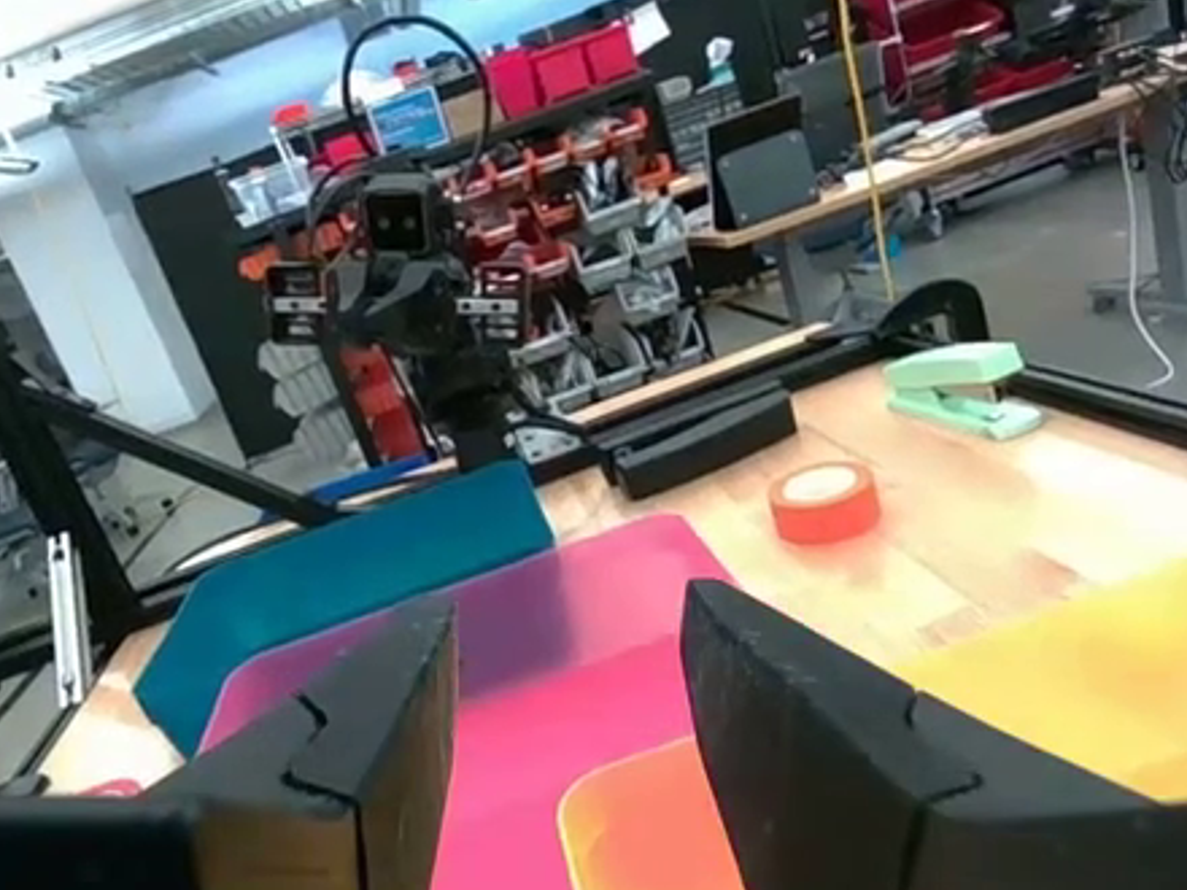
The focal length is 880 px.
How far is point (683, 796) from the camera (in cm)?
28.4
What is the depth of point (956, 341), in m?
0.758
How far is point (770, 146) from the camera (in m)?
2.268
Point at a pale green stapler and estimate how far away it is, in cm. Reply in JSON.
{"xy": [945, 378], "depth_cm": 58.3}
